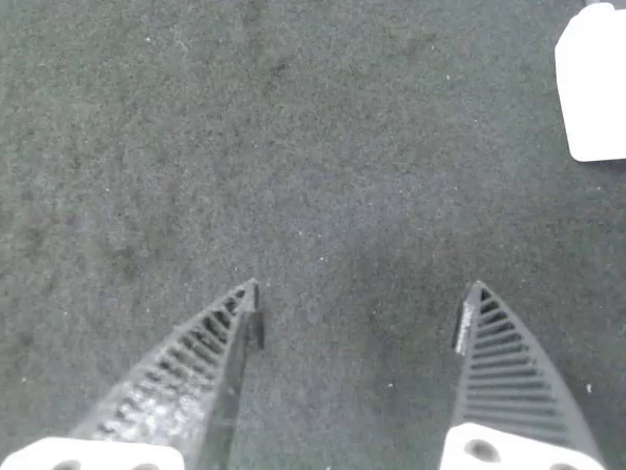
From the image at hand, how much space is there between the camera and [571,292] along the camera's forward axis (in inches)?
6.14

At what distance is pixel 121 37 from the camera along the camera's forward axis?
204 mm

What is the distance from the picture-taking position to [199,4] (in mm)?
203

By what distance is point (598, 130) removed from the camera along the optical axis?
162 millimetres

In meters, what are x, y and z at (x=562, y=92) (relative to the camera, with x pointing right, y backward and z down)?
(0.090, -0.174, -0.052)

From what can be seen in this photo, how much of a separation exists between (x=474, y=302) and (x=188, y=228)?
4.14 inches

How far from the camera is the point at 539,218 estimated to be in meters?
0.16

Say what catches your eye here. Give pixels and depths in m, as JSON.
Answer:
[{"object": "white plug", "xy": [608, 82], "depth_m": 0.159}]

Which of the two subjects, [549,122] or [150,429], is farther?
[549,122]

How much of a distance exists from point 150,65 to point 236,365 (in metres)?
0.14

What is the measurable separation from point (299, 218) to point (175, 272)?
0.05m

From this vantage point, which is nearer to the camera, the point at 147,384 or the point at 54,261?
the point at 147,384

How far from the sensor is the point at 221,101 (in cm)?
19.0

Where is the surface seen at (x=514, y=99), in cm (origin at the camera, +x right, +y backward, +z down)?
(7.4, -17.6, -5.0)

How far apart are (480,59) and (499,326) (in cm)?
11.4

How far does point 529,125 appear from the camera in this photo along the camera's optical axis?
17.3 centimetres

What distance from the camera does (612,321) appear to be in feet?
0.50

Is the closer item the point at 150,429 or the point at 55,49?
the point at 150,429
